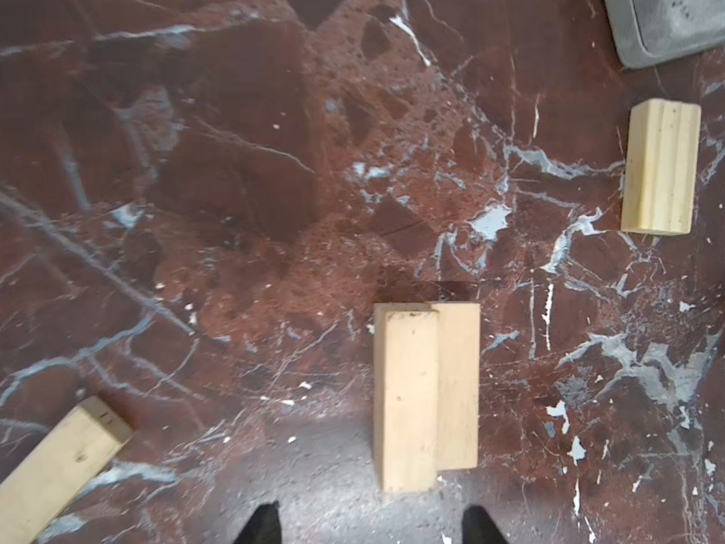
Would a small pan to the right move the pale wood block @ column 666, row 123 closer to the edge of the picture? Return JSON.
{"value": "no"}

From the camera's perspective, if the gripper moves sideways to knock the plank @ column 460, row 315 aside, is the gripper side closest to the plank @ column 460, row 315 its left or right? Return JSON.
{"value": "right"}

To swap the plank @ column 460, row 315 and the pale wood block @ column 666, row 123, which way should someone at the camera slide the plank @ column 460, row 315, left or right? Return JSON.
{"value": "right"}

